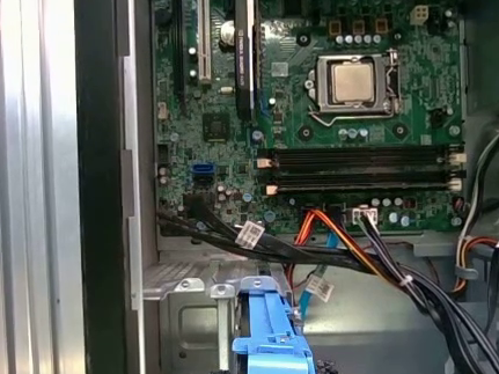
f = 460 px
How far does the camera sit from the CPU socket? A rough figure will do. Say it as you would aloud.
fourteen inches
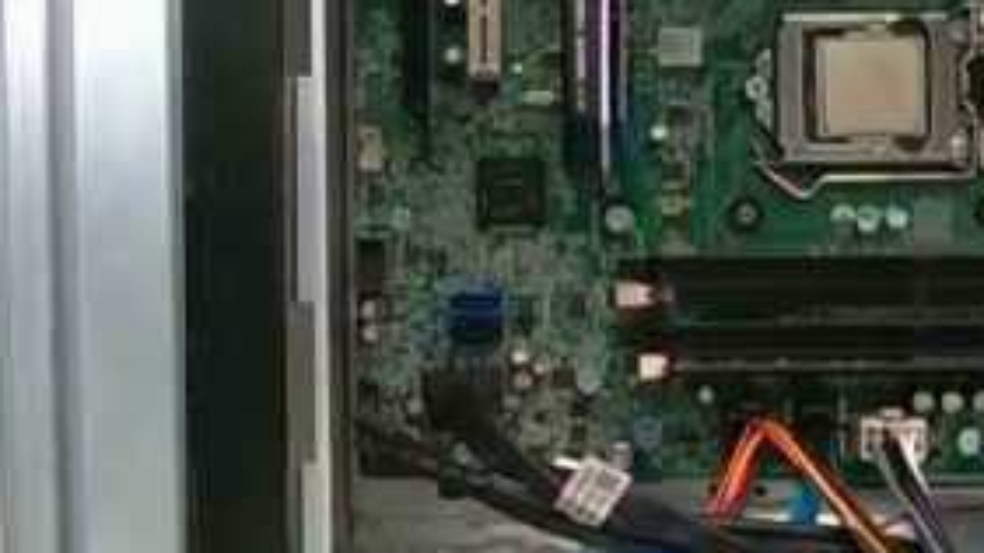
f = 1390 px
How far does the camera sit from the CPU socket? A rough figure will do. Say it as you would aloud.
sixteen inches
